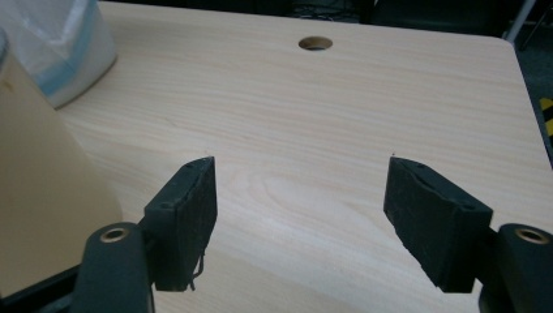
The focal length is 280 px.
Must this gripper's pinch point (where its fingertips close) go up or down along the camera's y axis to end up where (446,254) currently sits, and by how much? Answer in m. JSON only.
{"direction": "down", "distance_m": 0.018}

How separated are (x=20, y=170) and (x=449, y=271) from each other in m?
0.181

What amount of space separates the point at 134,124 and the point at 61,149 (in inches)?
5.66

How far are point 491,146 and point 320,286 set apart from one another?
198 mm

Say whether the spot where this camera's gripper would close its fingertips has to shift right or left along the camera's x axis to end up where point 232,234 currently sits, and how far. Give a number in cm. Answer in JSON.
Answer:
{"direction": "left", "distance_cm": 4.0}

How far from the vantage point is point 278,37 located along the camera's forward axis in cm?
43.4

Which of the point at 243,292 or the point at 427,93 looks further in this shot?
the point at 427,93

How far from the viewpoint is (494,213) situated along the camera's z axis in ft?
0.665

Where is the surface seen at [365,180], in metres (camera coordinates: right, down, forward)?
(0.073, 0.020, 0.231)

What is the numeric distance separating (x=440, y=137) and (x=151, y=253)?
267 millimetres

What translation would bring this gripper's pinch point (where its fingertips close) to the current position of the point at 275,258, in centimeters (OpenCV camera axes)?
(-0.9, 6.3, 7.8)

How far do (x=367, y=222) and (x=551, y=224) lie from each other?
0.408ft

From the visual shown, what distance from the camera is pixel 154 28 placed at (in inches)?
19.46

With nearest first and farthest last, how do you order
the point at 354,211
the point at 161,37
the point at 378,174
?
the point at 354,211 → the point at 378,174 → the point at 161,37

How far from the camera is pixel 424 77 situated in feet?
1.084

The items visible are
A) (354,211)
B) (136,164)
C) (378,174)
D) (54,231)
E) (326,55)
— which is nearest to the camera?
(54,231)

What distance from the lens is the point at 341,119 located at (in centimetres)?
28.7

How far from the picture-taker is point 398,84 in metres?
0.324

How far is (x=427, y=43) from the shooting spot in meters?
0.390

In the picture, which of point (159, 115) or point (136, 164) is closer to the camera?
point (136, 164)

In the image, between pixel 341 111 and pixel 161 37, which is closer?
pixel 341 111

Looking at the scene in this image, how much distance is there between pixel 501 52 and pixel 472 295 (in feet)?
1.106

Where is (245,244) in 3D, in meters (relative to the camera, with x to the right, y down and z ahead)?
(-0.021, 0.062, 0.199)

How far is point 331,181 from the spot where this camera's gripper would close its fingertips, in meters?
0.126

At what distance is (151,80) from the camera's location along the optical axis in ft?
1.200

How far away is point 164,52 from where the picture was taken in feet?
1.379

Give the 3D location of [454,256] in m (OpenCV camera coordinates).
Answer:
(0.044, 0.025, 0.069)
